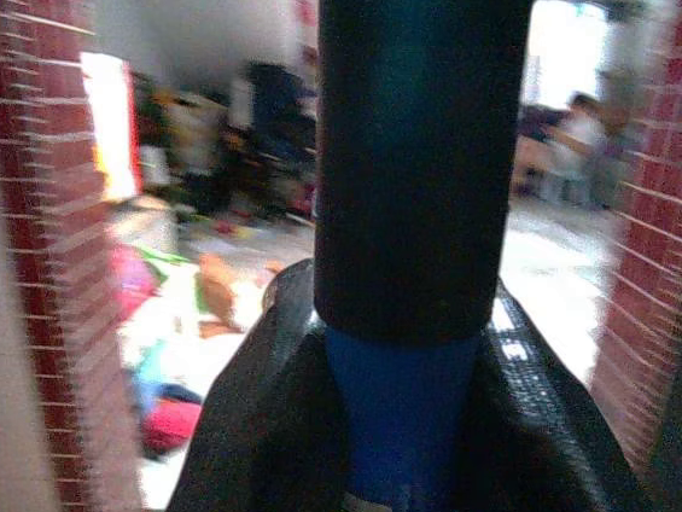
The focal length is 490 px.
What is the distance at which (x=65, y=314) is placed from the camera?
732 millimetres

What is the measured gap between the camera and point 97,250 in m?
0.820

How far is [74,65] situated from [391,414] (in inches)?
33.25

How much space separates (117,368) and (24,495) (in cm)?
25.1

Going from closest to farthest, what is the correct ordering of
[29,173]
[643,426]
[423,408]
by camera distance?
1. [423,408]
2. [29,173]
3. [643,426]

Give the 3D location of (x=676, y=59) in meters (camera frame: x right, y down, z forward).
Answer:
(0.487, -0.285, 0.717)

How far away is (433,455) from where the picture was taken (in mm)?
65

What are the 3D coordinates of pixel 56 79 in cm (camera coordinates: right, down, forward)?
(-40.5, -25.1, 68.9)

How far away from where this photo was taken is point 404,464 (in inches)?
2.53

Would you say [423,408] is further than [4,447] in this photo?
No

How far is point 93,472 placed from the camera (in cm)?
82.8

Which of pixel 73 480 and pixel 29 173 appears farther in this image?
pixel 73 480

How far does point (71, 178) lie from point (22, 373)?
31.8 centimetres

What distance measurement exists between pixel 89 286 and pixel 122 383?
8.98 inches

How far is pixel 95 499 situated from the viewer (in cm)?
84.2

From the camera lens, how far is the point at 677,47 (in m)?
0.715

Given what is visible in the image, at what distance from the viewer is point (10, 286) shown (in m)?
0.717
